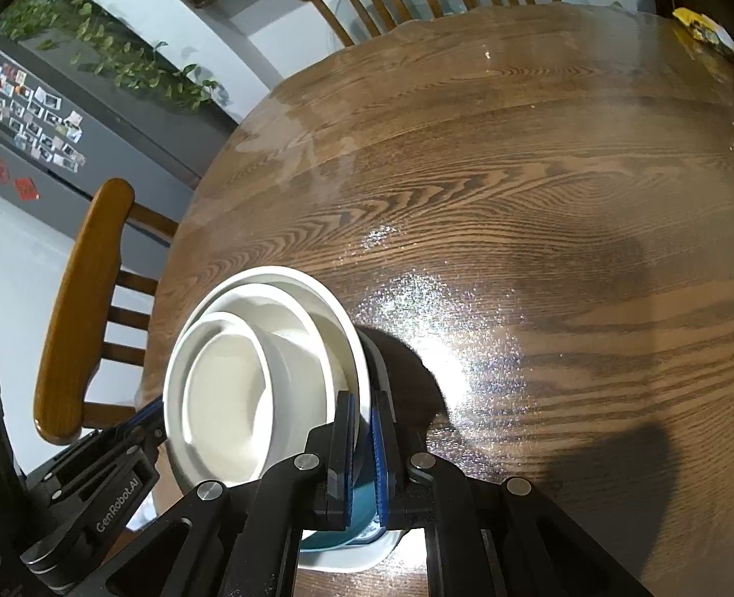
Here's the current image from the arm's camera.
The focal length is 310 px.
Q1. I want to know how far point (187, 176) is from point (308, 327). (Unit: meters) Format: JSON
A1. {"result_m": 1.108}

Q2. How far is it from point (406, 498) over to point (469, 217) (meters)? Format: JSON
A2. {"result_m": 0.171}

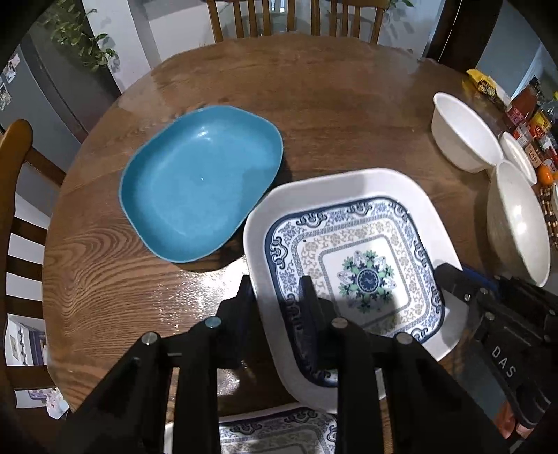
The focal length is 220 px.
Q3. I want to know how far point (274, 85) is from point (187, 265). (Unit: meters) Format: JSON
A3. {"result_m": 0.224}

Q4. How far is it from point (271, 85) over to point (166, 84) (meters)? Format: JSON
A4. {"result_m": 0.171}

